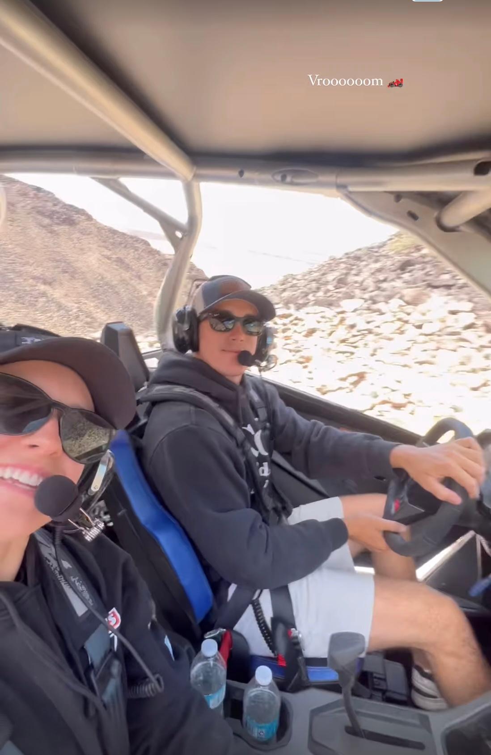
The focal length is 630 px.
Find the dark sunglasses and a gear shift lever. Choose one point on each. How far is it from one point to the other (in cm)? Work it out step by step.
Dark sunglasses: at (232, 321), depth ≈ 138.0 cm
Gear shift lever: at (347, 668), depth ≈ 90.3 cm
Difference in the image plane ≈ 56.5 cm
Depth difference = 138.0 − 90.3 = 47.7 cm
Straight-line distance = √(difference in the image plane² + depth difference²) = √(56.5² + 47.7²) = 73.9 cm
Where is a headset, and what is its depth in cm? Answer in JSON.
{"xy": [192, 337], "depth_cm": 137.8}
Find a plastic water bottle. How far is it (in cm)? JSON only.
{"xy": [210, 675], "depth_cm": 108.9}
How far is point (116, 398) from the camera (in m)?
0.89
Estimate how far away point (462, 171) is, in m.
1.07
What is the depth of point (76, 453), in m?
0.84
